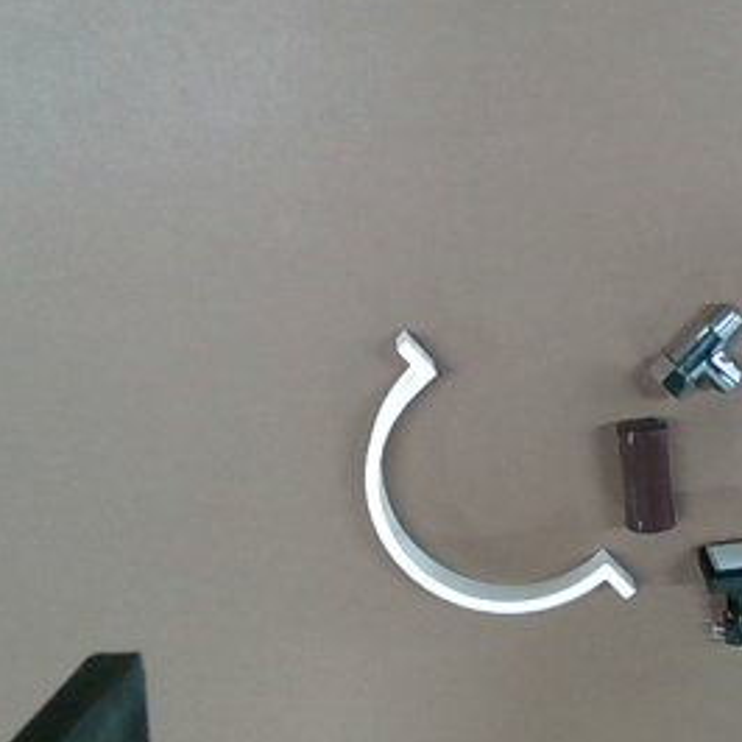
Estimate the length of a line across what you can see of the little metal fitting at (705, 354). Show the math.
Real size ≈ 4.2 cm
Edge pixels: (687, 334), (735, 388)
Size in pixels = √((735 − 687)² + (388 − 334)²) = 72 px
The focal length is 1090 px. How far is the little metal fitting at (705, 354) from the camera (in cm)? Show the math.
Distance from the camera = focal length × real size ÷ size in pixels = 1090 × 4.2 ÷ 72 = 63.6 cm
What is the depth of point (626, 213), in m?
0.609
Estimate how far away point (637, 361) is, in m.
0.623
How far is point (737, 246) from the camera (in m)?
0.615
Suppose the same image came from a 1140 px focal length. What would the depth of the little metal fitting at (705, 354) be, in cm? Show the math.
Distance from the camera = focal length × real size ÷ size in pixels = 1140 × 4.2 ÷ 72 = 66.5 cm
